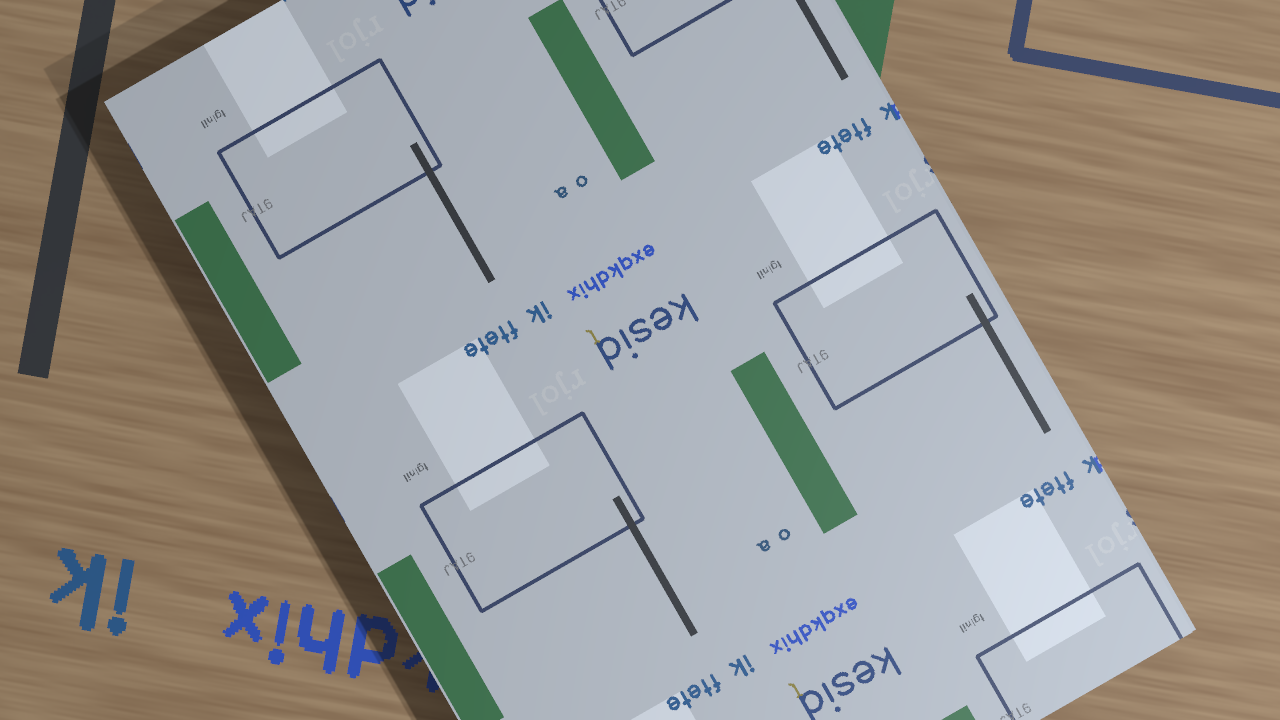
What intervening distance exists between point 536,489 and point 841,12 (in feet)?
0.409

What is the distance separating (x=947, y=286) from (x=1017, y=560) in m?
0.062

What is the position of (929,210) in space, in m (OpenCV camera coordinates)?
(0.064, -0.033, 0.608)

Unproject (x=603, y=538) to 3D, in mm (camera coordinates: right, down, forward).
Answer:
(-8, 39, 608)

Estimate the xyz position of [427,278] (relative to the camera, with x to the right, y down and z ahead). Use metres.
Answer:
(-0.047, -0.018, 0.608)

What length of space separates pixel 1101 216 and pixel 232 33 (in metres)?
0.201

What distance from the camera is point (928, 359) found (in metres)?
0.608

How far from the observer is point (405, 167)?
608 millimetres

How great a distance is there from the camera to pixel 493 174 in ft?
1.995

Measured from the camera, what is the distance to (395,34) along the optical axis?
0.608 m

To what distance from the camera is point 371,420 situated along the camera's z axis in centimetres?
60.8

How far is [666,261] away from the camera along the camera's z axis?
608 millimetres

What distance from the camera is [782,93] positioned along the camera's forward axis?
0.608 metres

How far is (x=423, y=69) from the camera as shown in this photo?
608mm

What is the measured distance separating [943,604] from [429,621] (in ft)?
0.371

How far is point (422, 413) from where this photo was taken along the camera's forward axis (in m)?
0.608

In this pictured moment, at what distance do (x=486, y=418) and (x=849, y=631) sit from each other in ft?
0.304

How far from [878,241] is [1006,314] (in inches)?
1.28
